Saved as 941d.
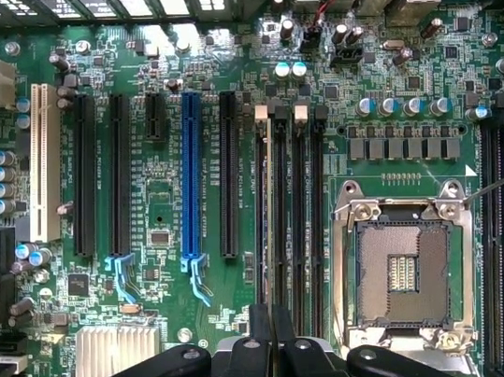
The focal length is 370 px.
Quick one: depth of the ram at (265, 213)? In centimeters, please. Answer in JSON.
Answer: {"estimate_cm": 20.6}
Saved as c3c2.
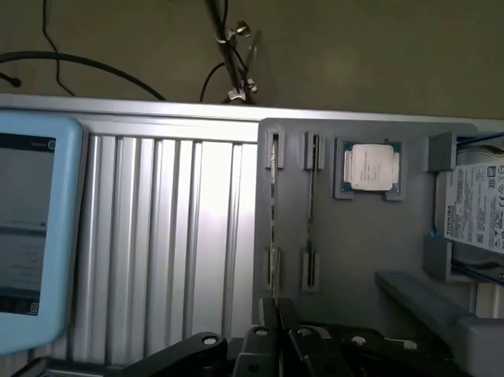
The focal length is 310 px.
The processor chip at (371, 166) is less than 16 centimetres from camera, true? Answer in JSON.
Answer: {"estimate": false}
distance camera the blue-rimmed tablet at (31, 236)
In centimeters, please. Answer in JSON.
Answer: {"estimate_cm": 28.2}
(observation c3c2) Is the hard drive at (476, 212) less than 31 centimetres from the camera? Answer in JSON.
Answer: {"estimate": true}
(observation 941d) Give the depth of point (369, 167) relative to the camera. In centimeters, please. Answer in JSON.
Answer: {"estimate_cm": 20.7}
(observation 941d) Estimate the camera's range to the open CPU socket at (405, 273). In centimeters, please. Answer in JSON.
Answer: {"estimate_cm": 20.7}
